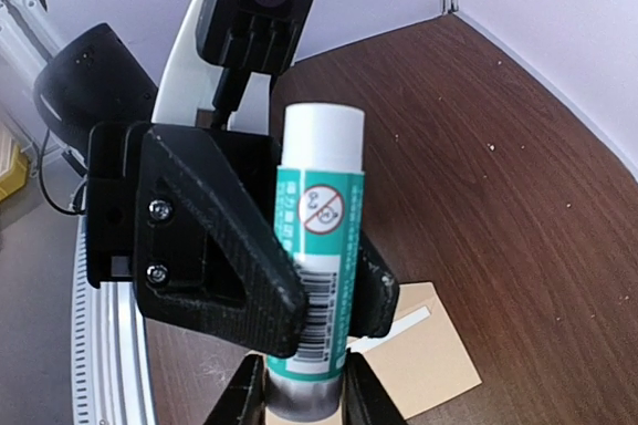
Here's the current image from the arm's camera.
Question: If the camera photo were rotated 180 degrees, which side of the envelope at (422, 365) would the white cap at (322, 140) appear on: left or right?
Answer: right

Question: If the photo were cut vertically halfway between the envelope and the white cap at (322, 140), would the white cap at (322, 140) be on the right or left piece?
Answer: left

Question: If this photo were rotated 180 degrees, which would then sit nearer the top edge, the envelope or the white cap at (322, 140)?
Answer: the envelope

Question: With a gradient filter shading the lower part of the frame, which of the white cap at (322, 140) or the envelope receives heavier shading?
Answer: the envelope

